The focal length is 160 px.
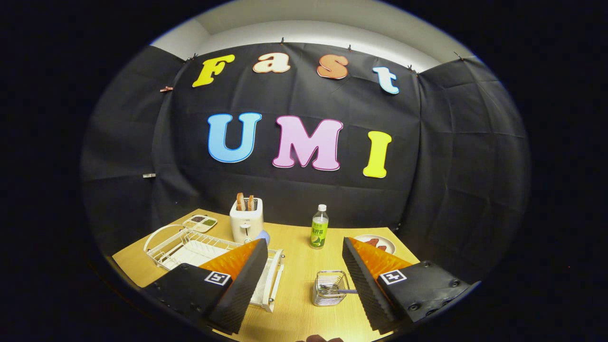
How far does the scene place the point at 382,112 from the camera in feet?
2.561

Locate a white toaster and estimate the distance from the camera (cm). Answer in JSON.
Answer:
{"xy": [246, 221], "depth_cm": 48.3}

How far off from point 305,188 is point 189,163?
71.4 centimetres

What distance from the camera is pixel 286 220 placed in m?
0.811

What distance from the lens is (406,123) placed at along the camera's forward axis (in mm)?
804

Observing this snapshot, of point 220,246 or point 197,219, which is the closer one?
point 220,246

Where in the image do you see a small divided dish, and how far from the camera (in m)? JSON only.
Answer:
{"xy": [200, 222], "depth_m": 0.595}

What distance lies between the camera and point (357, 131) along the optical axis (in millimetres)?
781

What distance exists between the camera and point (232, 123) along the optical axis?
71.2 cm

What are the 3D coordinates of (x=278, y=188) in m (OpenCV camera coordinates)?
(-0.152, 0.063, 0.783)

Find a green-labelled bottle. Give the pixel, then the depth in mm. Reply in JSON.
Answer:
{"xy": [319, 229], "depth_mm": 525}

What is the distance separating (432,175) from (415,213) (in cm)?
31.4

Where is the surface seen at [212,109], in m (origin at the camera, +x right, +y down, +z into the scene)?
(-0.554, -0.446, 0.687)

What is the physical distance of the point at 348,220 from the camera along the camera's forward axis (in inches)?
33.20

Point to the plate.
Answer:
(265, 236)

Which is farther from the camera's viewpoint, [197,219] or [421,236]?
[421,236]

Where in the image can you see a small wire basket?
(329, 288)

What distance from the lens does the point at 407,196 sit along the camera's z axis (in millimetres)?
877

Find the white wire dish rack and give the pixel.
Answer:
[190,247]

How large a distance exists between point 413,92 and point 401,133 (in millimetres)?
444

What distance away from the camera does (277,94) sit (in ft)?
2.330

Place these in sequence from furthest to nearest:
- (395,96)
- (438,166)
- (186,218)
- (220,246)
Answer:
(395,96)
(438,166)
(186,218)
(220,246)

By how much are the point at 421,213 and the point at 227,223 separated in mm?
1131
